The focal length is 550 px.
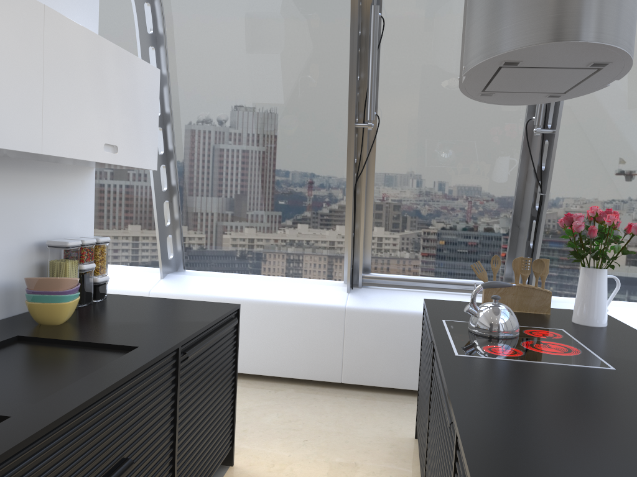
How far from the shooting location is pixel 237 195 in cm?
448

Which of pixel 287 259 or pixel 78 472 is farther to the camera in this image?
pixel 287 259

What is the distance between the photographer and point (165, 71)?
4202 mm

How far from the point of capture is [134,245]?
189 inches

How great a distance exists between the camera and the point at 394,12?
383 cm

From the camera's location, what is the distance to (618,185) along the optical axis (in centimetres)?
399

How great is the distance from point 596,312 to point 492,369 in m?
1.10

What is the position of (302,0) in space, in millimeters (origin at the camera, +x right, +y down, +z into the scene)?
(-116, -1678, 3881)

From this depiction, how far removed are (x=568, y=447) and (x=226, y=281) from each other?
11.3 feet

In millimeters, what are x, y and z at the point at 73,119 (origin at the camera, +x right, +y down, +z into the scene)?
(-936, -455, 2109)

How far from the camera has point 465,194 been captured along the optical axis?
4188mm

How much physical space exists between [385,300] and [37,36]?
9.70ft

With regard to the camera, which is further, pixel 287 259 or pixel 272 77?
pixel 287 259

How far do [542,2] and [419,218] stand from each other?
262 cm

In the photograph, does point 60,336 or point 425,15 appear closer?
point 60,336

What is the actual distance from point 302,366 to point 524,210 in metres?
2.01

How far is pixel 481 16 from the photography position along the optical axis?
6.63ft

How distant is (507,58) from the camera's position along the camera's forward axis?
194 cm

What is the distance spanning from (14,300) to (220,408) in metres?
1.03

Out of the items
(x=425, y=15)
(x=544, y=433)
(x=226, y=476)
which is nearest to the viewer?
(x=544, y=433)

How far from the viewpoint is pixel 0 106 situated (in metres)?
1.72

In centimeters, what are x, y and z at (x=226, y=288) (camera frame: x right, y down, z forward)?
(-72, 39, 435)

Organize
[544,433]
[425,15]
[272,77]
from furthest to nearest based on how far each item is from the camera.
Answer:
1. [272,77]
2. [425,15]
3. [544,433]
